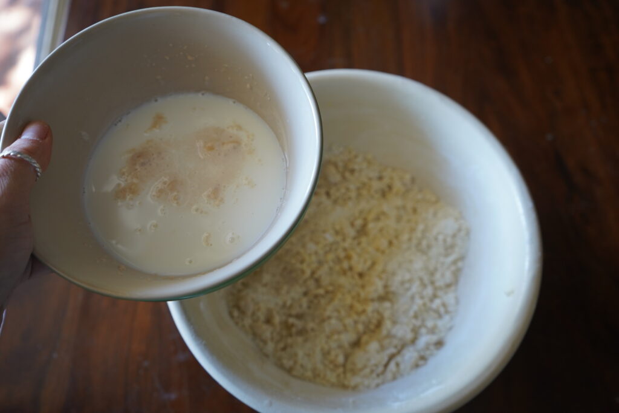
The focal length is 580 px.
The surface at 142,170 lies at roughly 29.8 centimetres from the camera.
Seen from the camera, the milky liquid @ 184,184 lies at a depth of 29.7 centimetres.
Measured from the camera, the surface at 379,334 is 36.5 centimetres away.
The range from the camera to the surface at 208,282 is 24.7 centimetres.
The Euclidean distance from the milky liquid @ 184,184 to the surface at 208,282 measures 6.9 centimetres.
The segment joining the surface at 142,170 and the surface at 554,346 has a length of 27.4 centimetres.
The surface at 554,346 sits 37.0 centimetres from the camera.
